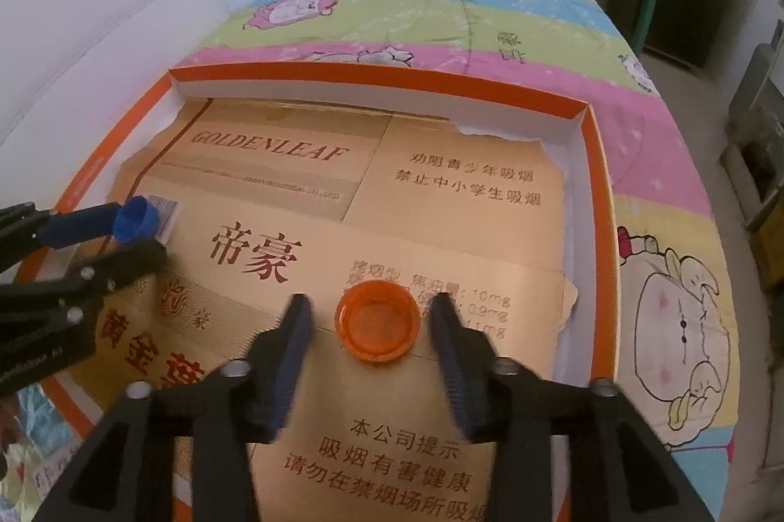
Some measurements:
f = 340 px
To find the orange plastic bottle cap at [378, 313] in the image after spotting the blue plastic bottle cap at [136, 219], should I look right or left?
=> right
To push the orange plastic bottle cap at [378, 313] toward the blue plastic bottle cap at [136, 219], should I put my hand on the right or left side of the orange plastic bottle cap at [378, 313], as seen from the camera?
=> right
